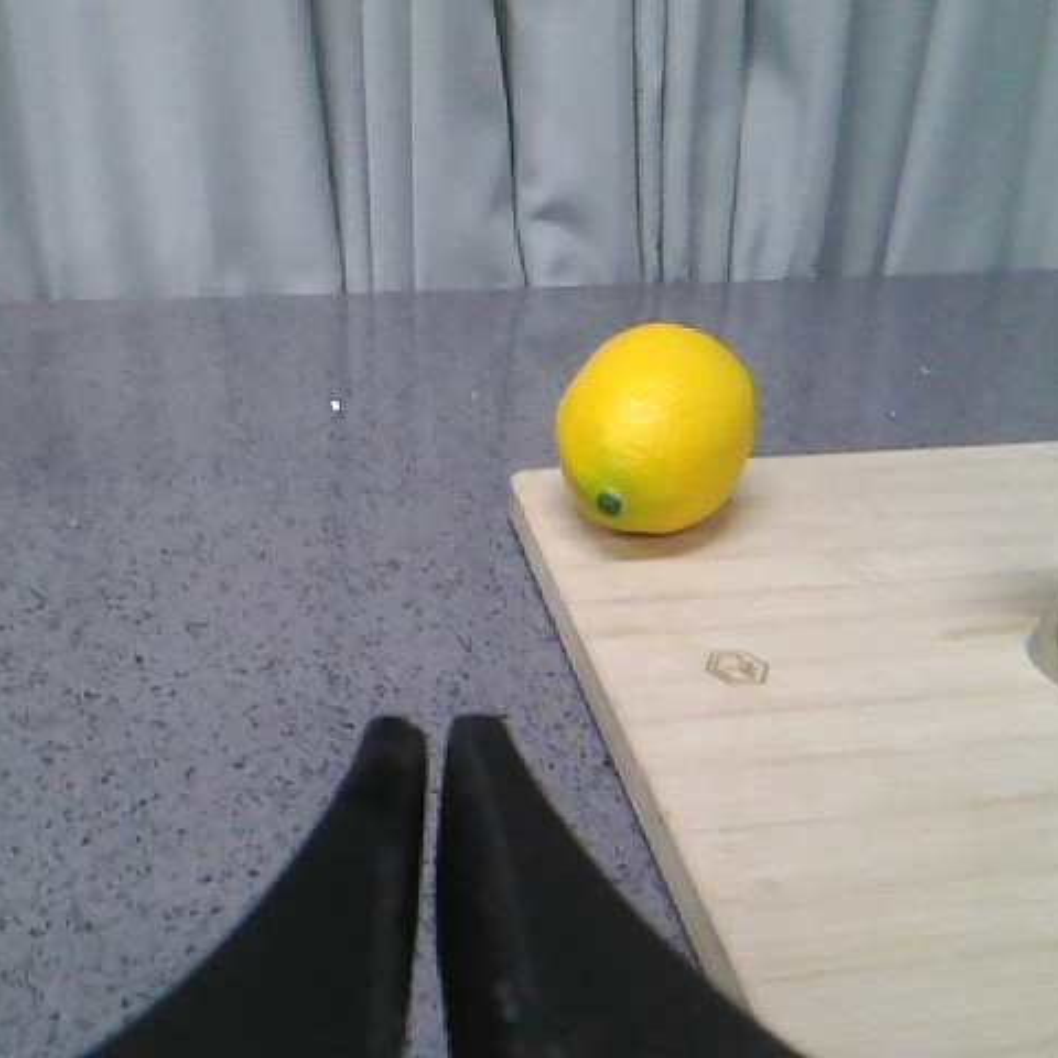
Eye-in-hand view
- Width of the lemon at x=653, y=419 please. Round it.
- 7 cm wide.
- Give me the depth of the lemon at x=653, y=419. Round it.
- About 35 cm from the camera.
